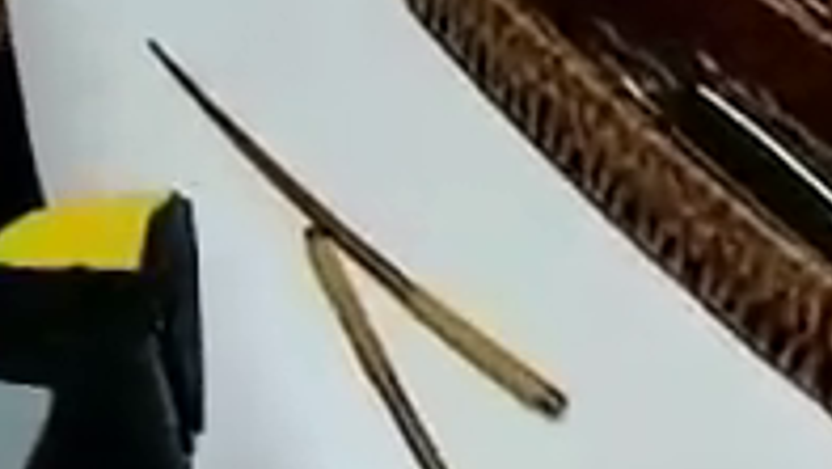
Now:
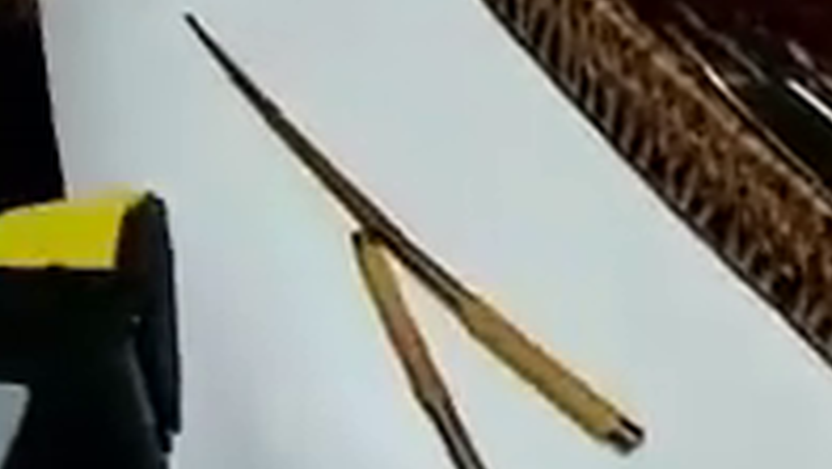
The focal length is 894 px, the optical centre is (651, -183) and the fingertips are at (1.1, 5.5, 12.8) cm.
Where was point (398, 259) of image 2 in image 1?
[344, 251]
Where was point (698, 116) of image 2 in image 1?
[607, 114]
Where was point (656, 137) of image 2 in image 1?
[573, 136]
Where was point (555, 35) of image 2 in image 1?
[481, 48]
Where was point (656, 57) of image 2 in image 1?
[569, 63]
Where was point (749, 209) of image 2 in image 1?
[656, 196]
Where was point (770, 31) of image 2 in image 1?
[682, 42]
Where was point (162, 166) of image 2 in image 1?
[134, 175]
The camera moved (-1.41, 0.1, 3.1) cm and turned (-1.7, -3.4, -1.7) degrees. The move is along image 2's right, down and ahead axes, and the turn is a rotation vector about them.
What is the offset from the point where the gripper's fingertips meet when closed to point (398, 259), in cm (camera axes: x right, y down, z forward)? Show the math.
Match in image 1: (344, 251)
Lens distortion: too large to triangulate
Estimated depth: about 23.3 cm
Right of the camera: about -7.5 cm
Down from the camera: about 13.1 cm
From the fingertips = (right, down, depth) - fingertips = (-7.5, 13.1, 23.3) - (1.1, 5.5, 12.8) = (-8.6, 7.6, 10.5) cm
Would closing now pinch that exact spot? no
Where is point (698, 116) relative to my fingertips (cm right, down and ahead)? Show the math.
Match in image 1: (607, 114)
Lens distortion: too large to triangulate
Estimated depth: about 24.3 cm
Right of the camera: about 1.4 cm
Down from the camera: about 8.5 cm
From the fingertips = (right, down, depth) - fingertips = (1.4, 8.5, 24.3) - (1.1, 5.5, 12.8) = (0.3, 3.0, 11.5) cm
Would closing now pinch that exact spot? no
